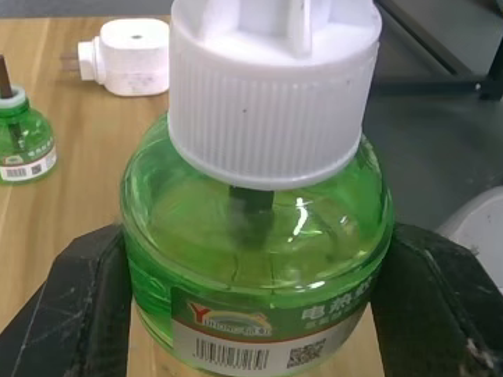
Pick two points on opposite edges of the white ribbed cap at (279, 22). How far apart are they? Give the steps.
Physical size ≈ 2.5 cm
Edges: (173, 20), (380, 25)
Apparent size = sqrt((380 - 173)^2 + (25 - 20)^2) = 207 px
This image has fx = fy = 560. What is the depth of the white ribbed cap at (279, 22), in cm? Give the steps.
Distance = focal length * physical size / apparent size = 560 * 2.5 / 207 = 6.8 cm
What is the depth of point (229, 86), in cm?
6.4
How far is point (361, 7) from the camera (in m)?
0.065
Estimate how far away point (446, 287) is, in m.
0.071
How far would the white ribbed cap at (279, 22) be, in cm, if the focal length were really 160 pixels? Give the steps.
Distance = focal length * physical size / apparent size = 160 * 2.5 / 207 = 1.9 cm
